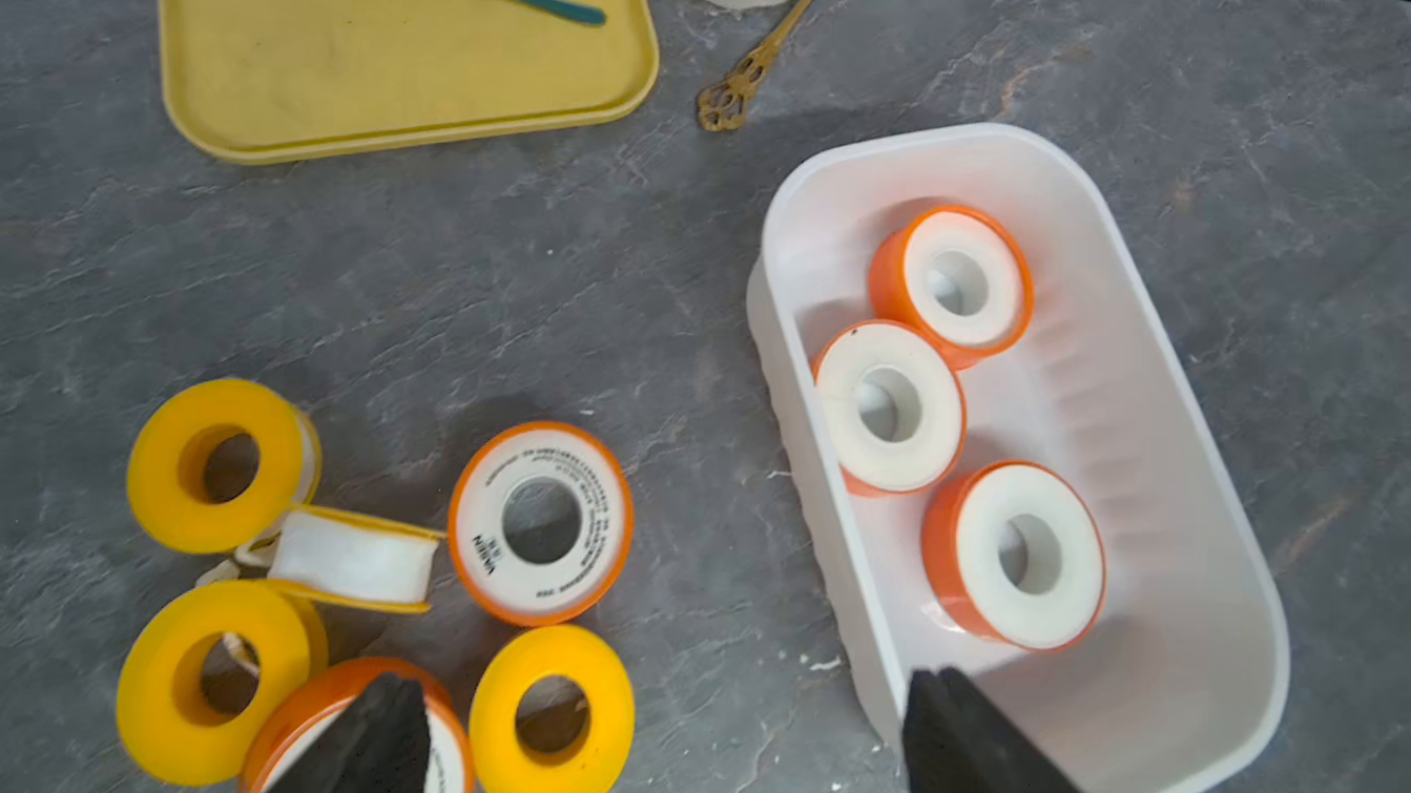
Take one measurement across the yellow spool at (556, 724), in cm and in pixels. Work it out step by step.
True span ≈ 5.8 cm
Edge pixels: (471, 741), (635, 709)
Apparent span = sqrt((635 - 471)^2 + (741 - 709)^2) = 167 px
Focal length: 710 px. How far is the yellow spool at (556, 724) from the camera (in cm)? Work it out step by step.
Depth = focal length * true span / apparent span = 710 * 5.8 / 167 = 24.7 cm
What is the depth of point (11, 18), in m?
0.31
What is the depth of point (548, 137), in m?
0.34
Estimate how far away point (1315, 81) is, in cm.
45.4
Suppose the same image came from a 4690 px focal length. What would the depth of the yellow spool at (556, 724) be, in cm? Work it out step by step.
Depth = focal length * true span / apparent span = 4690 * 5.8 / 167 = 162.9 cm
